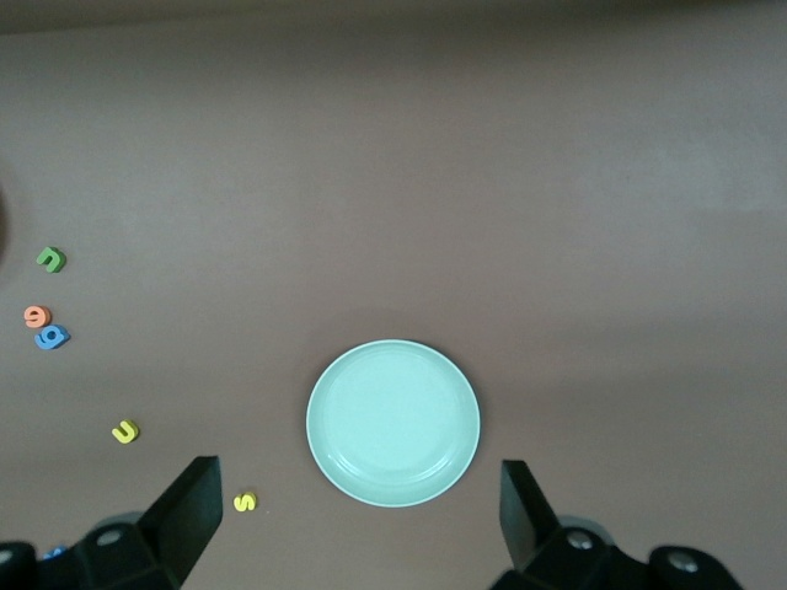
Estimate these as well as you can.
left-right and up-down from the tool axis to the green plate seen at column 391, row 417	Right by 9mm, down by 127mm.
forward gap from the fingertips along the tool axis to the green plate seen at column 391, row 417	385mm.
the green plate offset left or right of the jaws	Right by 9mm.
